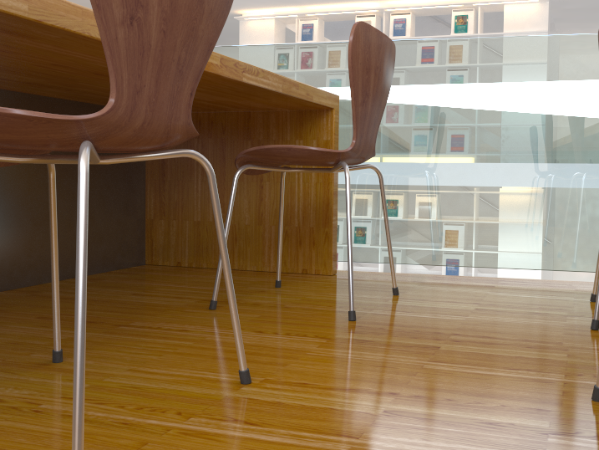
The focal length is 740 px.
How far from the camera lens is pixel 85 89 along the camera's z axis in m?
2.04

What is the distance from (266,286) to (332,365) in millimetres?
949

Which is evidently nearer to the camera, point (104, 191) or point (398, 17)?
point (104, 191)

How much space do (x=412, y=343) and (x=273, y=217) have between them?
1.15m

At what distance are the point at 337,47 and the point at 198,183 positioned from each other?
0.69 m

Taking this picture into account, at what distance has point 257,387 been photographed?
3.80 ft

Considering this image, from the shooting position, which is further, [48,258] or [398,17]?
[398,17]

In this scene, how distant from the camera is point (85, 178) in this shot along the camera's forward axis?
0.84 meters

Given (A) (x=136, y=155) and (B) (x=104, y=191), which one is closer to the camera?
(A) (x=136, y=155)

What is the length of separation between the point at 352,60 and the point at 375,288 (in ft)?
2.51

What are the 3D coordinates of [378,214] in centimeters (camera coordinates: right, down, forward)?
(27, -4, 256)

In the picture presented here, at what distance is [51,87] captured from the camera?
200 centimetres

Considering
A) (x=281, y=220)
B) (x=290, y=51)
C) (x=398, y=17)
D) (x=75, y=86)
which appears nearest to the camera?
(x=75, y=86)

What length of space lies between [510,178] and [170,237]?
3.98 ft

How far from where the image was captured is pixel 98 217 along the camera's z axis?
97.7 inches

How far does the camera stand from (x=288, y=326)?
1632mm

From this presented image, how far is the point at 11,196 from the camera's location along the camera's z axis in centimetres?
211

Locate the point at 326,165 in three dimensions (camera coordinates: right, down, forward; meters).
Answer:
(0.07, -0.15, 1.85)

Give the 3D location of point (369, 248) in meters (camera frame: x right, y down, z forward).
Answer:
(0.25, 0.08, 2.58)

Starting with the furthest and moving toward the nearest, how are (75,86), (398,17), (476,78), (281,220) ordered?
(398,17) > (476,78) > (281,220) > (75,86)

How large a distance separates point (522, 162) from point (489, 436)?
5.31 ft

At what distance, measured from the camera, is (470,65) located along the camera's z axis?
2.44 metres

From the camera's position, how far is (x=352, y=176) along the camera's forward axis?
258 centimetres
